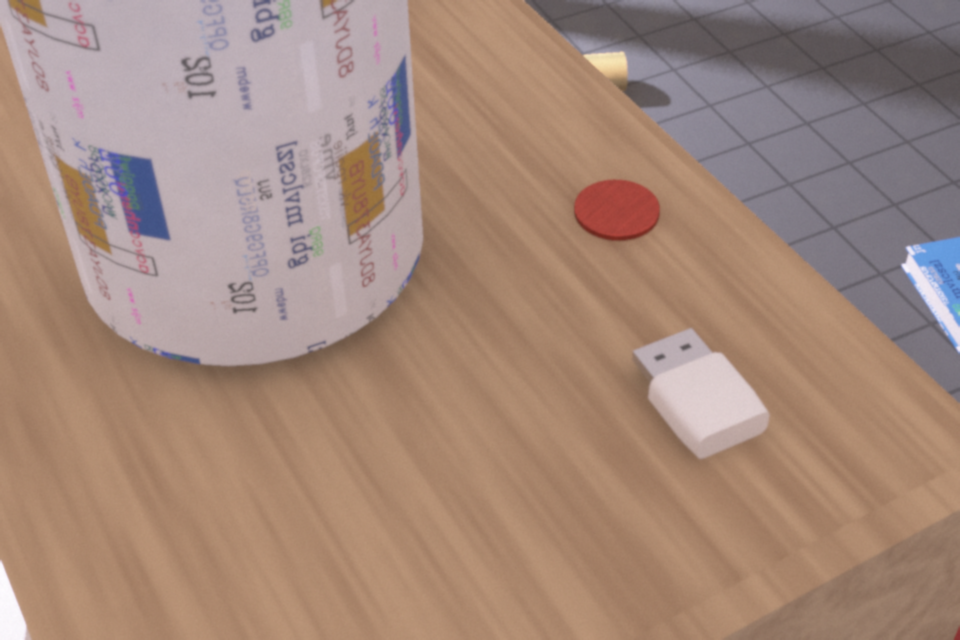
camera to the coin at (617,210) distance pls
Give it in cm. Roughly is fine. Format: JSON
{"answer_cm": 32}
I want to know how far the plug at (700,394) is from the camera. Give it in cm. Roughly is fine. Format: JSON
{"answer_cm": 27}
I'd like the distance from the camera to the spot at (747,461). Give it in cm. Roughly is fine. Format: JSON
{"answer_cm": 27}
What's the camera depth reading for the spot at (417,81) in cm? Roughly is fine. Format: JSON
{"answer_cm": 36}
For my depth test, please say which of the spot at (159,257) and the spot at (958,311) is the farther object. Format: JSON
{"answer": "spot at (958,311)"}
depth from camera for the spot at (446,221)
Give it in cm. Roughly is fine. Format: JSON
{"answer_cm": 32}
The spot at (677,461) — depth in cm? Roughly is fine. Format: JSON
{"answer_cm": 27}
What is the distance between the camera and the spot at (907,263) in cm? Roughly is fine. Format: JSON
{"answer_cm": 87}
